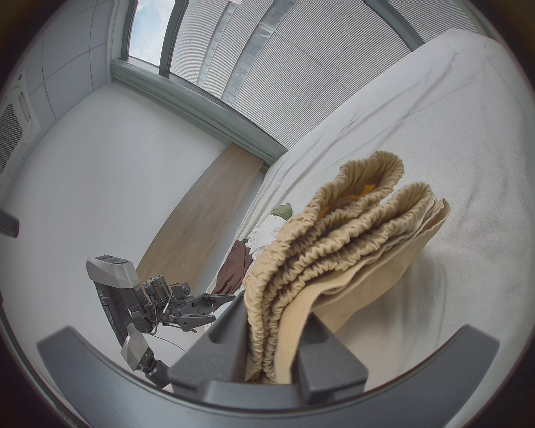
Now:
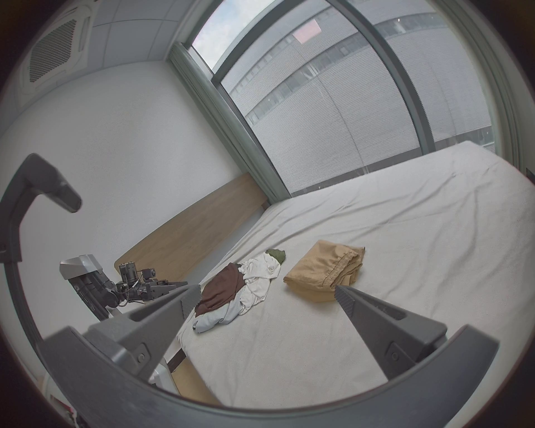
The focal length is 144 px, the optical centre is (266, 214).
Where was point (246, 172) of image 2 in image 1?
[230, 143]
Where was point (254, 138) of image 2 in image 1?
[224, 105]
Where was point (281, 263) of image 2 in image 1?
[287, 219]
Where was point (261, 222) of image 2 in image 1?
[264, 187]
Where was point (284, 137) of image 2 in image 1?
[254, 88]
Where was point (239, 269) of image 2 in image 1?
[246, 244]
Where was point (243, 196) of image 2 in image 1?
[235, 169]
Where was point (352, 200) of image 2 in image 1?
[354, 116]
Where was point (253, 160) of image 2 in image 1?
[232, 127]
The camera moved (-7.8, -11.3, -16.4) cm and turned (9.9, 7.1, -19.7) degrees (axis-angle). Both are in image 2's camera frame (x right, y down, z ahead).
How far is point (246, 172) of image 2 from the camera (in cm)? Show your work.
In image 1: (230, 143)
Lens distortion: too large to triangulate
Depth by eye ≈ 156.8 cm
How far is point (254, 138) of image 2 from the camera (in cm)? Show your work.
In image 1: (224, 105)
Lens distortion: too large to triangulate
Depth by eye ≈ 141.5 cm
